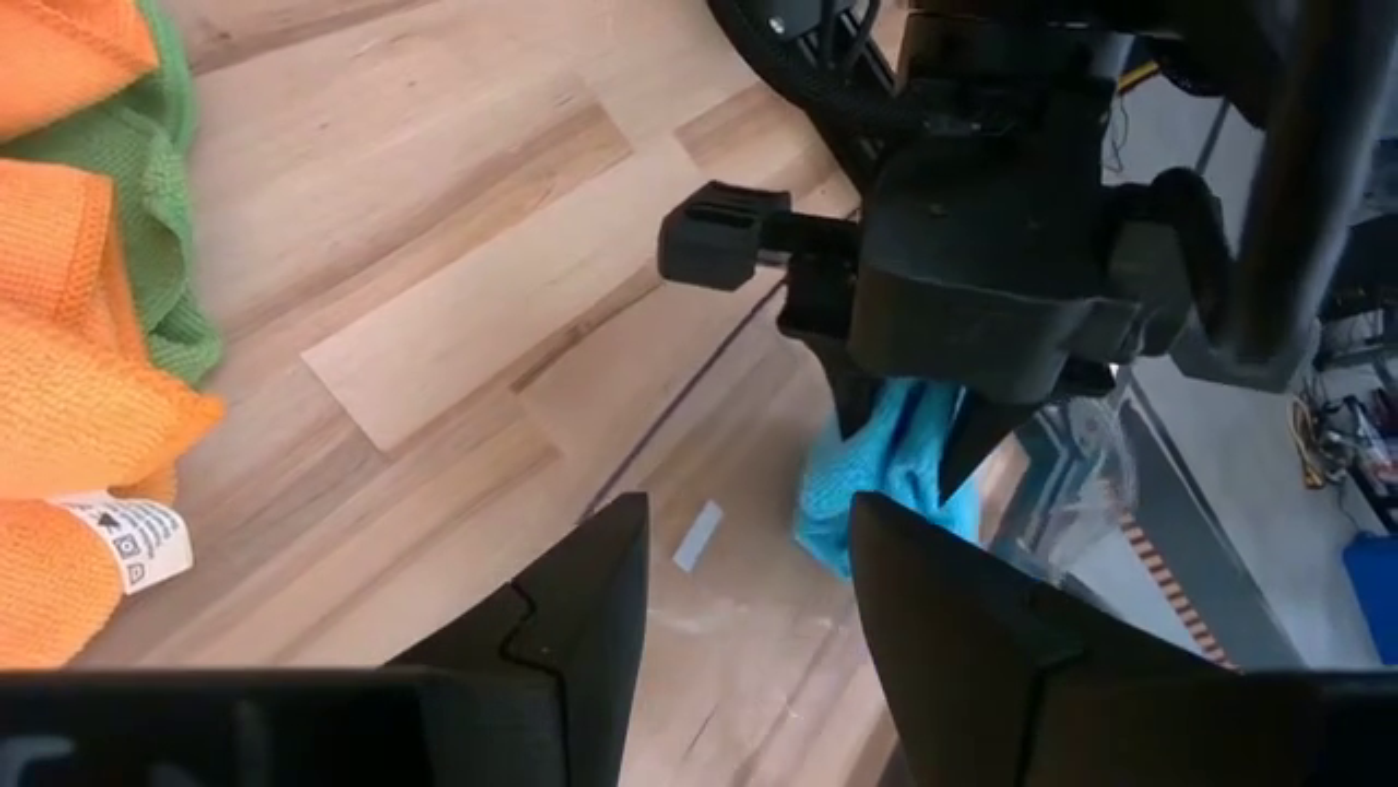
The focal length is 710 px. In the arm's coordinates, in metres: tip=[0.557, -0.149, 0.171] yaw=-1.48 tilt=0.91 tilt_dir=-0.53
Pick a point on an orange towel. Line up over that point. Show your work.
Orange towel: at (103, 416)
Going straight down, the gripper lands at: (421, 589)
Error right in the picture ≈ -0.089 m
Error up in the picture ≈ 0.028 m
Picture right, in the arm's axes = (cos(yaw), sin(yaw)) = (cos(-1.48), sin(-1.48)) = (0.091, -0.996)
Picture up, in the arm's axes = (-sin(yaw), cos(yaw)) = (0.996, 0.091)
Move = error right × picture right + error up × picture up = -0.089 × (0.091, -0.996) + 0.028 × (0.996, 0.091) = (0.020, 0.091) m
Target = tip + move = (0.557, -0.149) + (0.020, 0.091) = (0.577, -0.058) m
Distance to move = √(0.020² + 0.091²) = 0.093 m
Lined up before moving (within 0.02 m)? 0.093 ≥ 0.02, so no
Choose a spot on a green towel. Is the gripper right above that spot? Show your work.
Green towel: at (123, 141)
Going straight down, the gripper lands at: (421, 589)
Error right in the picture ≈ -0.107 m
Error up in the picture ≈ 0.120 m
Picture right, in the arm's axes = (cos(yaw), sin(yaw)) = (cos(-1.48), sin(-1.48)) = (0.091, -0.996)
Picture up, in the arm's axes = (-sin(yaw), cos(yaw)) = (0.996, 0.091)
Move = error right × picture right + error up × picture up = -0.107 × (0.091, -0.996) + 0.120 × (0.996, 0.091) = (0.110, 0.117) m
Target = tip + move = (0.557, -0.149) + (0.110, 0.117) = (0.667, -0.032) m
Distance to move = √(0.110² + 0.117²) = 0.161 m
Lined up (within 0.02 m)? 0.161 ≥ 0.02, so no
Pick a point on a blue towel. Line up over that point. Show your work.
Blue towel: at (885, 460)
Going straight down, the gripper lands at: (421, 589)
Error right in the picture ≈ 0.130 m
Error up in the picture ≈ 0.045 m
Picture right, in the arm's axes = (cos(yaw), sin(yaw)) = (cos(-1.48), sin(-1.48)) = (0.091, -0.996)
Picture up, in the arm's axes = (-sin(yaw), cos(yaw)) = (0.996, 0.091)
Move = error right × picture right + error up × picture up = 0.130 × (0.091, -0.996) + 0.045 × (0.996, 0.091) = (0.057, -0.125) m
Target = tip + move = (0.557, -0.149) + (0.057, -0.125) = (0.614, -0.274) m
Distance to move = √(0.057² + (-0.125)²) = 0.137 m
Lined up before moving (within 0.02 m)? 0.137 ≥ 0.02, so no
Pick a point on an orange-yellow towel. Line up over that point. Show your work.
Orange-yellow towel: at (75, 42)
Going straight down, the gripper lands at: (421, 589)
Error right in the picture ≈ -0.118 m
Error up in the picture ≈ 0.132 m
Picture right, in the arm's axes = (cos(yaw), sin(yaw)) = (cos(-1.48), sin(-1.48)) = (0.091, -0.996)
Picture up, in the arm's axes = (-sin(yaw), cos(yaw)) = (0.996, 0.091)
Move = error right × picture right + error up × picture up = -0.118 × (0.091, -0.996) + 0.132 × (0.996, 0.091) = (0.121, 0.130) m
Target = tip + move = (0.557, -0.149) + (0.121, 0.130) = (0.678, -0.019) m
Distance to move = √(0.121² + 0.130²) = 0.178 m
Lined up before moving (within 0.02 m)? 0.178 ≥ 0.02, so no
